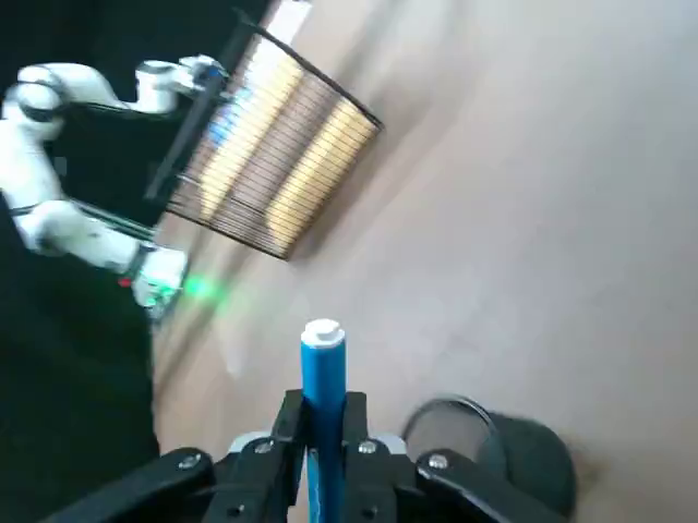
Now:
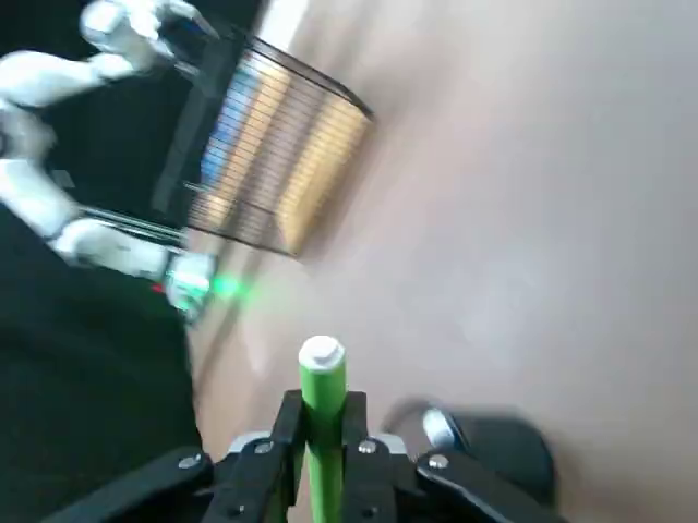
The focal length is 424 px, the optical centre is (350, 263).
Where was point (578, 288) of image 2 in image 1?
[605, 298]
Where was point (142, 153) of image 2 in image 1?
[120, 143]
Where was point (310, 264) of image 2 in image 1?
[300, 267]
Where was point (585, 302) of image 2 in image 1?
[612, 312]
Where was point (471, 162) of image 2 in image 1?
[489, 173]
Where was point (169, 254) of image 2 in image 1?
[140, 248]
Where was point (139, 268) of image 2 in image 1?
[107, 259]
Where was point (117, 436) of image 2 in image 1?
[65, 438]
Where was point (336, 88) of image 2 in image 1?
[345, 93]
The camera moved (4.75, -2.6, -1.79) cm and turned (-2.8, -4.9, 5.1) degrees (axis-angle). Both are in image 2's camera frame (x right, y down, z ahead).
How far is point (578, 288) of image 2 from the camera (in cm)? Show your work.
In image 1: (605, 298)
Lens distortion: small
Corrected for the turn = (605, 298) rotated by (2.8, 4.9, -5.1) degrees = (658, 253)
Disparity in x = 658 - 578 = 80 px
Pixels from centre = 658 - 350 = 308 px
Depth = (focal length * move right - pixels from centre * move ahead) / disparity = (424 * 4.75 - 308 * (-1.79)) / 80 = (2014 - (-551.32)) / 80 = 2565.32 / 80 = 32.1 cm
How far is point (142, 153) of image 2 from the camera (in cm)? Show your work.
In image 1: (120, 143)
Lens distortion: small
Corrected for the turn = (120, 143) rotated by (2.8, 4.9, -5.1) degrees = (152, 145)
Disparity in x = 152 - 142 = 10 px
Pixels from centre = 152 - 350 = -198 px
Depth = (focal length * move right - pixels from centre * move ahead) / disparity = (424 * 4.75 - (-198) * (-1.79)) / 10 = (2014 - 354.42) / 10 = 1659.58 / 10 = 166.0 cm
